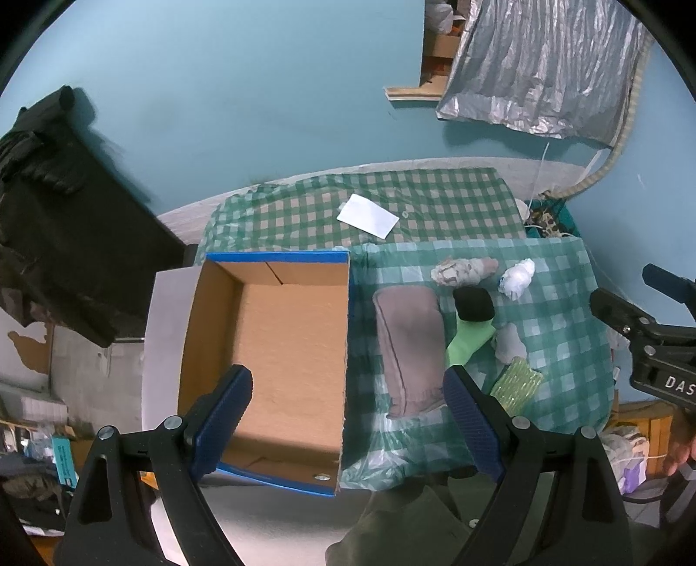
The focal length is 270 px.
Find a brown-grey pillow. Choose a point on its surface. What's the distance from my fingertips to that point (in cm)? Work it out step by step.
Where the fingertips would meet: at (346, 362), depth ≈ 13.1 cm
Brown-grey pillow: at (409, 344), depth ≈ 37.4 cm
Forward = object depth - fingertip depth = 37.4 - 13.1 = 24.3 cm
Right of the fingertips ≈ 9.1 cm
Down from the fingertips ≈ 3.9 cm
Total distance = √(forward² + right² + down²) = √(24.3² + 9.1² + 3.9²) = 26.2 cm
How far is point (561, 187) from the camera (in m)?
1.011
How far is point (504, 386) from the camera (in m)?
0.349
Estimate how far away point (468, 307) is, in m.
0.383
